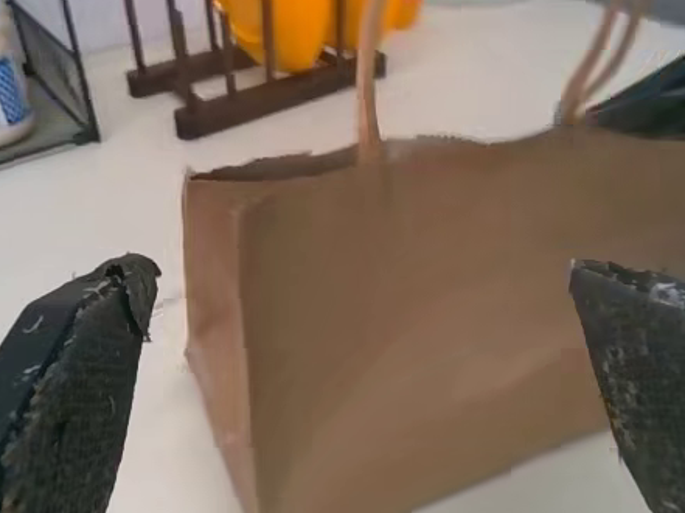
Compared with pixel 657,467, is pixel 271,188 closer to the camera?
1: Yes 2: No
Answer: 2
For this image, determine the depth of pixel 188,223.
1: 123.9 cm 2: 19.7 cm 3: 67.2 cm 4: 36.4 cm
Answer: 2
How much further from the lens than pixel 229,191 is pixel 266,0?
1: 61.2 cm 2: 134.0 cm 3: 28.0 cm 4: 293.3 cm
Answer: 3
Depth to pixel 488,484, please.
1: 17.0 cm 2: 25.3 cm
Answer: 2
